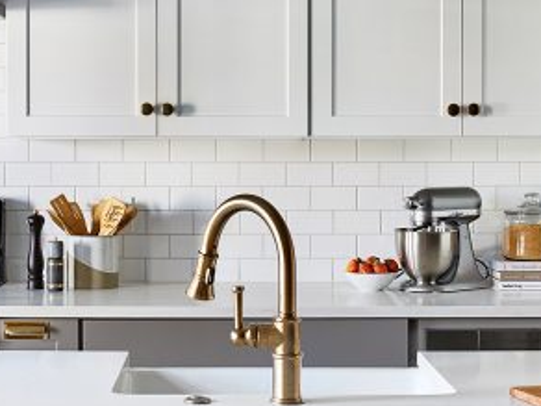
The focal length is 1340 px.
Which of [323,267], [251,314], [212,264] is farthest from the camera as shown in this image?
[323,267]

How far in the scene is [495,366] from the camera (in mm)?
2963

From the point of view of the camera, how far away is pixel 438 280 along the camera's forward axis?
4.43m

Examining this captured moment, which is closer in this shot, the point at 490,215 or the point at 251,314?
the point at 251,314

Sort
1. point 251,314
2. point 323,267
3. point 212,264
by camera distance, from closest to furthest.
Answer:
point 212,264, point 251,314, point 323,267

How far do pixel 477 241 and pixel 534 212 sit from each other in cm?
27

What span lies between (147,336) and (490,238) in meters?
1.41

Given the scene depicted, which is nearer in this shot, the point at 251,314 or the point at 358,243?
the point at 251,314

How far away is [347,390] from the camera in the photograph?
2724mm

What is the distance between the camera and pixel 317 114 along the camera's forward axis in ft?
14.5

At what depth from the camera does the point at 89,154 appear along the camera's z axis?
4762mm

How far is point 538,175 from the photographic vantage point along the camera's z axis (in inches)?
192

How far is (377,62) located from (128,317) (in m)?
1.17

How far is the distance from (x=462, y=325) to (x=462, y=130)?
667 millimetres

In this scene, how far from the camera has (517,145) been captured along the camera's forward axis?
15.9 ft

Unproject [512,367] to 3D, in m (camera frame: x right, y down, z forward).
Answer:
(0.52, 0.35, 2.94)

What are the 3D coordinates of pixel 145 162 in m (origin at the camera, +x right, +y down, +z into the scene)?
(-0.45, -0.15, 4.78)

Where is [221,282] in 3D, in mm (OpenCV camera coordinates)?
(-174, 281, 4740)

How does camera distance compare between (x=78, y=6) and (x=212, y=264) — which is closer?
(x=212, y=264)

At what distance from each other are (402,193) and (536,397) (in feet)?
7.63

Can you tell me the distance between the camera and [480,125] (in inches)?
175

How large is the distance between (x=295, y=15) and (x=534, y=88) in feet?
2.69

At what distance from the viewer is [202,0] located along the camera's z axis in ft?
14.3
